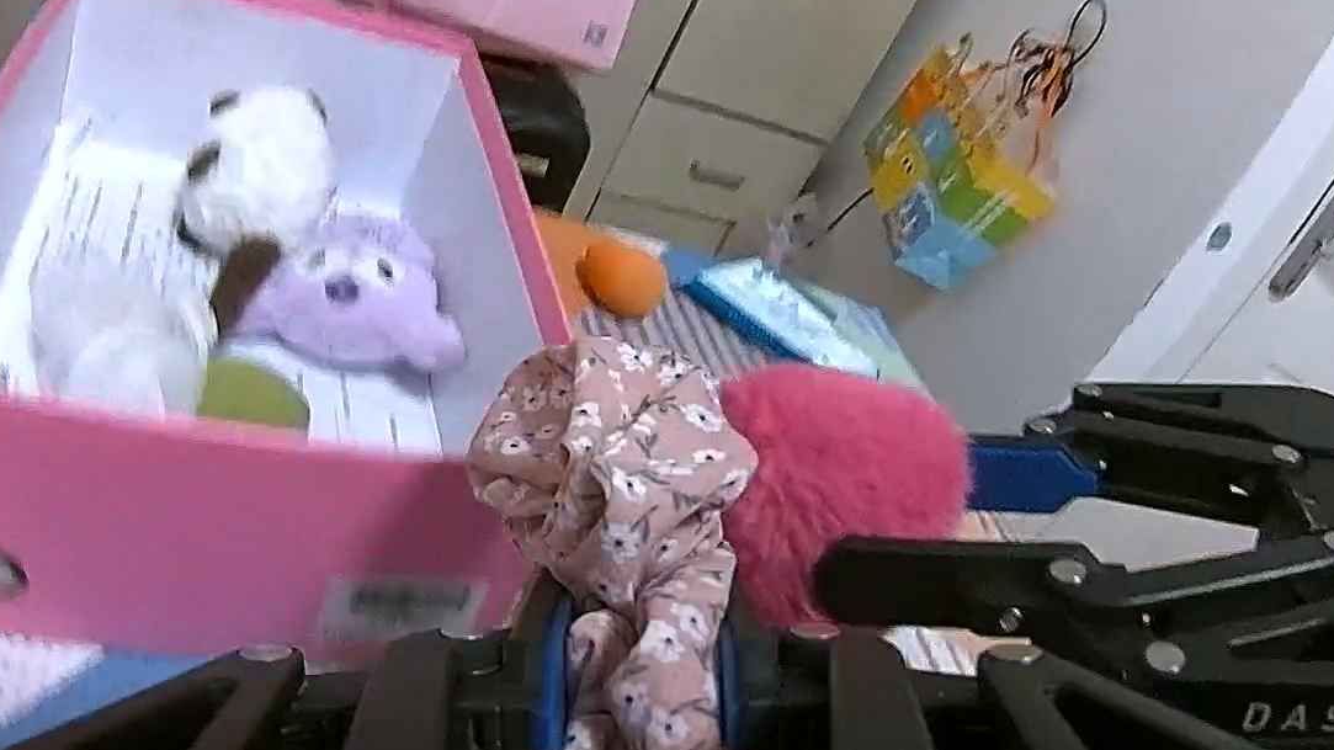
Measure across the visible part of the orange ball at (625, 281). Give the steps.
Real size ≈ 5.2 cm
Edge pixels: (579, 258), (662, 300)
Size in pixels = √((662 − 579)² + (300 − 258)²) = 93 px
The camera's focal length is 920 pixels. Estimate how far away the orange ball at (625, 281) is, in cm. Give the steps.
Distance from the camera = focal length × real size / size in pixels = 920 × 5.2 / 93 = 51.4 cm
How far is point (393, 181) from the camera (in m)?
0.470
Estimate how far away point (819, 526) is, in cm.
17.9
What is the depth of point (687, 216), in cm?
146.4
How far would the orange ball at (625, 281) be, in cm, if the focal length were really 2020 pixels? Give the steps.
Distance from the camera = focal length × real size / size in pixels = 2020 × 5.2 / 93 = 112.9 cm
